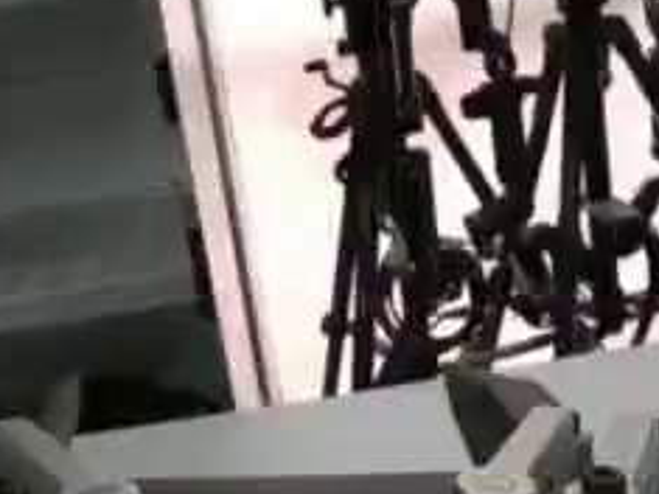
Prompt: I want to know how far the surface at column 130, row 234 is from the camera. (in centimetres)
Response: 121.3 centimetres, roughly.

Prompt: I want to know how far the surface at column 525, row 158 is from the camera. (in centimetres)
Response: 118.8 centimetres, roughly.

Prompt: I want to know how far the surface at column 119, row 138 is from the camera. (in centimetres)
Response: 136.3 centimetres, roughly.

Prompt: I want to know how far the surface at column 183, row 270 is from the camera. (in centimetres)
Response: 105.6 centimetres, roughly.

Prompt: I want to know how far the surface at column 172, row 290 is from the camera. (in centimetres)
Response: 105.1 centimetres, roughly.

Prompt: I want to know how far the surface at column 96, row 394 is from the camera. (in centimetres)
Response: 120.2 centimetres, roughly.

